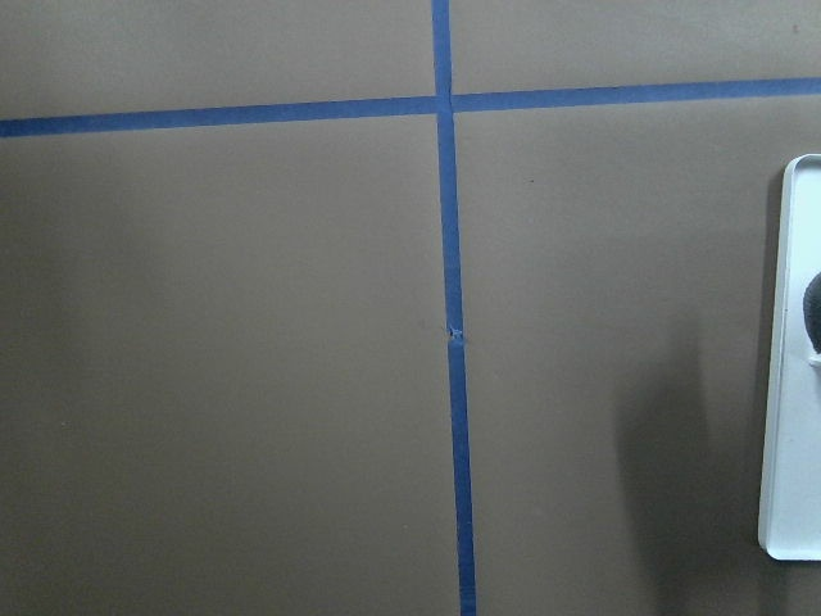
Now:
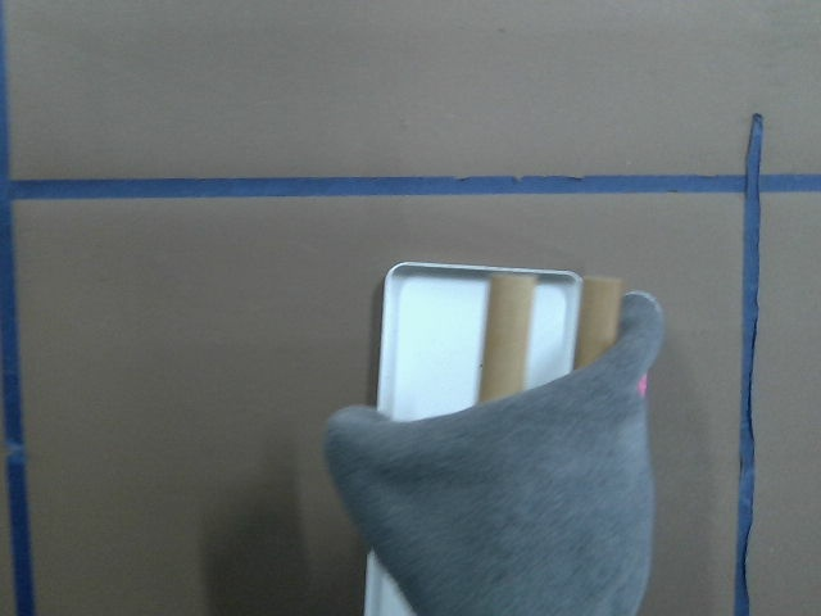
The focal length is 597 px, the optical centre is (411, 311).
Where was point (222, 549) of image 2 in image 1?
[633, 422]
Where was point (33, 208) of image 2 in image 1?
[473, 119]
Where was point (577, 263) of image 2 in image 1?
out of view
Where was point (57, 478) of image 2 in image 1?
[490, 359]
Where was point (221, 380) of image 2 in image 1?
[634, 268]
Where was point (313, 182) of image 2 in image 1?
[717, 86]
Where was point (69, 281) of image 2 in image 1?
[504, 183]
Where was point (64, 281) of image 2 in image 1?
[499, 183]
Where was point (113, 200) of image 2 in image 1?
[542, 110]
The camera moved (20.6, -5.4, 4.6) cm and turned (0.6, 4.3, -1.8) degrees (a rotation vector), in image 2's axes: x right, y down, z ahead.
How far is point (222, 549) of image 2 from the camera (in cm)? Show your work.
Same point in image 1: (633, 422)
Lens distortion: small
With the camera's turn undone = (633, 422) rotated by (-0.6, -4.3, 1.8) degrees = (580, 432)
Parallax in x = 580 − 222 = 358 px
Pixels from centre = 580 − 411 = 169 px
Depth = (focal length × move right − pixels from centre × move ahead) ÷ parallax = (597 × 20.6 − 169 × 4.6) ÷ 358 = (12298.2 − 777.4) ÷ 358 = 11520.8 ÷ 358 = 32.2 cm
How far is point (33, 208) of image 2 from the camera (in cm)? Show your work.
Same point in image 1: (473, 119)
Lens distortion: small
With the camera's turn undone = (473, 119) rotated by (-0.6, -4.3, 1.8) degrees = (434, 128)
Parallax in x = 434 − 33 = 401 px
Pixels from centre = 434 − 411 = 23 px
Depth = (focal length × move right − pixels from centre × move ahead) ÷ parallax = (597 × 20.6 − 23 × 4.6) ÷ 401 = (12298.2 − 105.8) ÷ 401 = 12192.4 ÷ 401 = 30.4 cm
